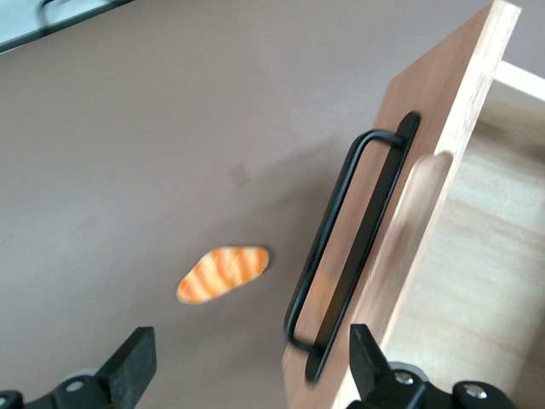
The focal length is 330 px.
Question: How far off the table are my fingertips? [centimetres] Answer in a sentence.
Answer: To bring its tips level with the table, the hand must descend 32 centimeters.

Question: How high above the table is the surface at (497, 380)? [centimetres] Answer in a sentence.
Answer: The surface at (497, 380) is 21 centimeters above the table.

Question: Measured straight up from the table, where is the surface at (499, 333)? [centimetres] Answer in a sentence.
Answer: Relative to the table, the height of the surface at (499, 333) is 21 centimeters.

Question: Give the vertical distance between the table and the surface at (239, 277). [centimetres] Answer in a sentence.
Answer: Measured up from the table, the surface at (239, 277) is at 3 centimeters.

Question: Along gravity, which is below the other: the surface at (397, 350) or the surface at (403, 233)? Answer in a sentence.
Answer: The one that's lower is the surface at (397, 350).

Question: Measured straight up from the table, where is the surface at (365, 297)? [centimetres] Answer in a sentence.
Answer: Measured up from the table, the surface at (365, 297) is at 30 centimeters.

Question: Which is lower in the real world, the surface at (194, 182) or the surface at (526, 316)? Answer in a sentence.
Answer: The one that's lower is the surface at (194, 182).

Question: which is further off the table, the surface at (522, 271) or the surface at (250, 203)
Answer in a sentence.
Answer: Of the surface at (522, 271) and the surface at (250, 203), the surface at (522, 271) is higher.

